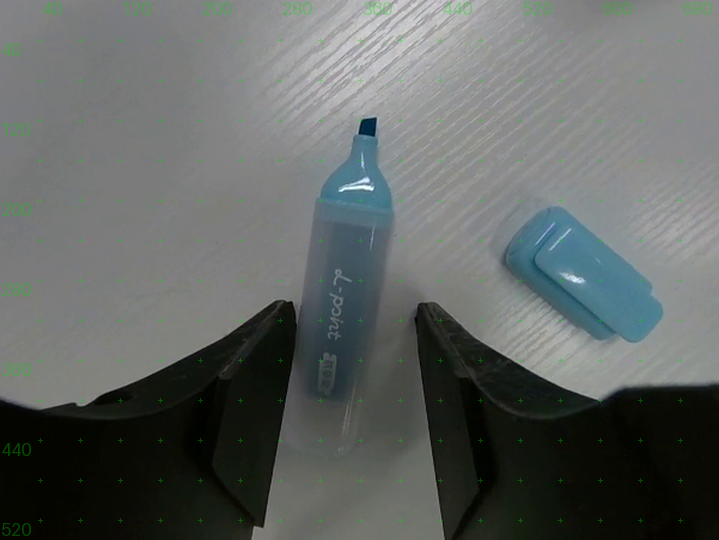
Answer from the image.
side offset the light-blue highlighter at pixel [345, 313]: left: 0.2 centimeters
